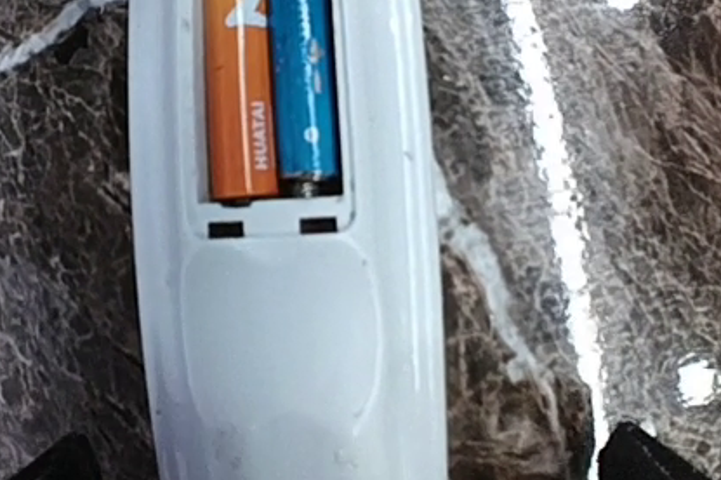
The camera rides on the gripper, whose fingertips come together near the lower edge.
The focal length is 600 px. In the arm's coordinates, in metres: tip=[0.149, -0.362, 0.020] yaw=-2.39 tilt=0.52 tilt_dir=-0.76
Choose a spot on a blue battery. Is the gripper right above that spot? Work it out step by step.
Blue battery: pixel (301, 23)
Spot straight below the gripper: (352, 471)
Gap right in the picture ≈ -0.007 m
Gap up in the picture ≈ 0.073 m
Picture right, in the arm's axes = (cos(yaw), sin(yaw)) = (cos(-2.39), sin(-2.39)) = (-0.731, -0.683)
Picture up, in the arm's axes = (-sin(yaw), cos(yaw)) = (0.683, -0.731)
Move = gap right × picture right + gap up × picture up = -0.007 × (-0.731, -0.683) + 0.073 × (0.683, -0.731) = (0.055, -0.049) m
Goal = tip + move = (0.149, -0.362) + (0.055, -0.049) = (0.204, -0.411) m
Length of the move = √(0.055² + (-0.049)²) = 0.074 m
Lined up (within 0.02 m)? 0.074 ≥ 0.02, so no
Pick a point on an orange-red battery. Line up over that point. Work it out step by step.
Orange-red battery: pixel (235, 0)
Spot straight below the gripper: (352, 471)
Gap right in the picture ≈ -0.017 m
Gap up in the picture ≈ 0.077 m
Picture right, in the arm's axes = (cos(yaw), sin(yaw)) = (cos(-2.39), sin(-2.39)) = (-0.731, -0.683)
Picture up, in the arm's axes = (-sin(yaw), cos(yaw)) = (0.683, -0.731)
Move = gap right × picture right + gap up × picture up = -0.017 × (-0.731, -0.683) + 0.077 × (0.683, -0.731) = (0.065, -0.045) m
Goal = tip + move = (0.149, -0.362) + (0.065, -0.045) = (0.214, -0.407) m
Length of the move = √(0.065² + (-0.045)²) = 0.079 m
Lined up before moving (within 0.02 m)? 0.079 ≥ 0.02, so no
